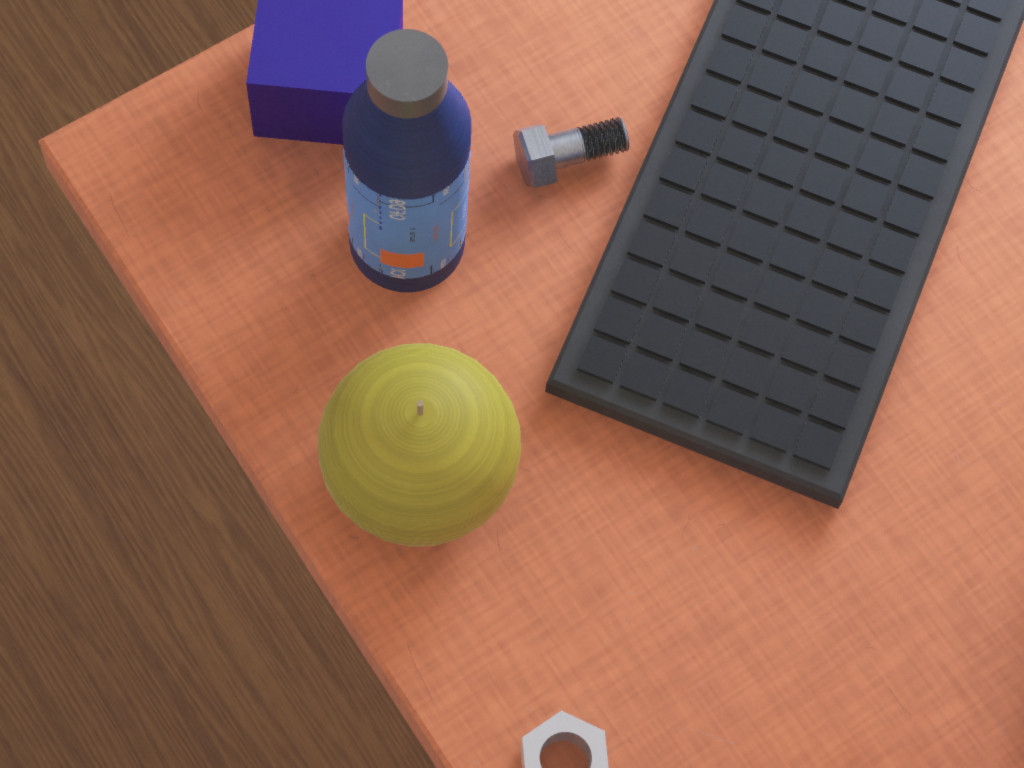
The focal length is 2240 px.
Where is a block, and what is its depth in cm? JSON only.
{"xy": [311, 63], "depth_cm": 92.9}
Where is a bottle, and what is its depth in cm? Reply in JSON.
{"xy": [407, 164], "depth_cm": 84.0}
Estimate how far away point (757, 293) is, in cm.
93.7
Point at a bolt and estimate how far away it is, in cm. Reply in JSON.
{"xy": [565, 148], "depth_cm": 95.1}
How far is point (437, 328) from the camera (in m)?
0.94
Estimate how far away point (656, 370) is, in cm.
91.9
